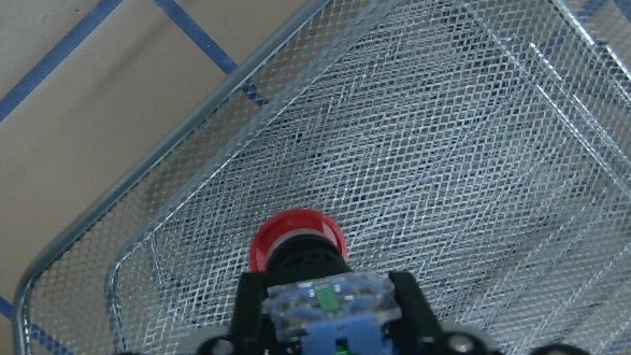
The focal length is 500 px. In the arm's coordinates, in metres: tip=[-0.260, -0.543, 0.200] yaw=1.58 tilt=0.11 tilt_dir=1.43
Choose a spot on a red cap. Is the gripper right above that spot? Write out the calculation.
Red cap: at (300, 221)
Spot straight below the gripper: (325, 301)
Gap right in the picture: about -0.003 m
Gap up in the picture: about 0.014 m
Picture right, in the arm's axes = (cos(yaw), sin(yaw)) = (cos(1.58), sin(1.58)) = (-0.009, 1.000)
Picture up, in the arm's axes = (-sin(yaw), cos(yaw)) = (-1.000, -0.009)
Move = gap right * picture right + gap up * picture up = -0.003 * (-0.009, 1.000) + 0.014 * (-1.000, -0.009) = (-0.014, -0.003) m
New position = tip + move = (-0.260, -0.543) + (-0.014, -0.003) = (-0.274, -0.546) m
Distance to move = sqrt((-0.014)^2 + (-0.003)^2) = 0.014 m
Lined up (within 0.02 m)? 0.014 < 0.02, so yes
